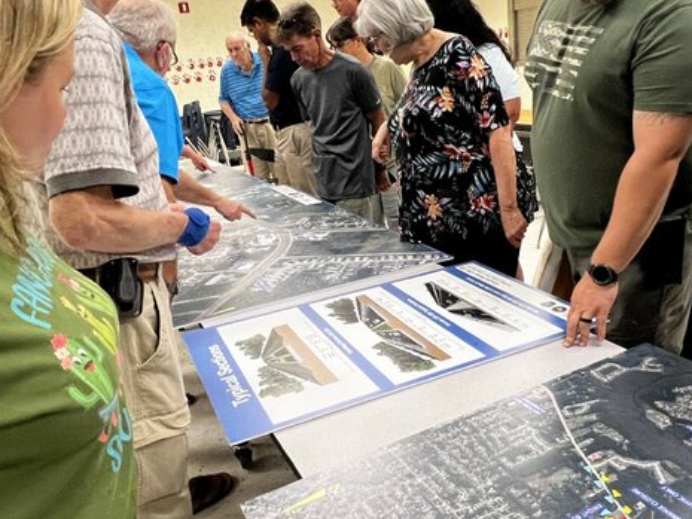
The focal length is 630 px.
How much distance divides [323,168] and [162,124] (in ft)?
6.10

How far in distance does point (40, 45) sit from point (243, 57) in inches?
178

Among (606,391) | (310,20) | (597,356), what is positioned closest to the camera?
(606,391)

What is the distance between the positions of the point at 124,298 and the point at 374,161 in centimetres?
222

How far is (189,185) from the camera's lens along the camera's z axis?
222cm

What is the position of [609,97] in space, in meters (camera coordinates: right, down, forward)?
(0.58, -0.36, 1.35)

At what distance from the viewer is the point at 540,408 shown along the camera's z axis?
39.5 inches

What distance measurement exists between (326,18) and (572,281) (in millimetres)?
8903

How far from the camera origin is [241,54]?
16.1 feet

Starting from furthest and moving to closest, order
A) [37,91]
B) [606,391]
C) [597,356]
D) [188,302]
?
[188,302] > [597,356] > [606,391] > [37,91]

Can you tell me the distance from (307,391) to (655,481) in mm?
626

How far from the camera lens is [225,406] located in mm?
1192

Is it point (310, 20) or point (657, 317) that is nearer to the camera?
point (657, 317)

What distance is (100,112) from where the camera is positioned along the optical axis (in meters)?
1.07

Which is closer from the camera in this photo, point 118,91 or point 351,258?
point 118,91

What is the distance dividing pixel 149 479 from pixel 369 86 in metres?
2.37

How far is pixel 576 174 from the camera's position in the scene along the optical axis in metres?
1.47

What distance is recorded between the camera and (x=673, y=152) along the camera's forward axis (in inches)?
49.1

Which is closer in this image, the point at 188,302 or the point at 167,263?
the point at 167,263

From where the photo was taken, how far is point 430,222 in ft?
6.80

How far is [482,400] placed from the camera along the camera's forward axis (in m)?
1.09

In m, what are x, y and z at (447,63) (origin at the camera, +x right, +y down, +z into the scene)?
(0.31, -0.60, 1.91)

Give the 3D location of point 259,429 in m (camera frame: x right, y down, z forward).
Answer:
(-0.14, 0.29, 1.09)
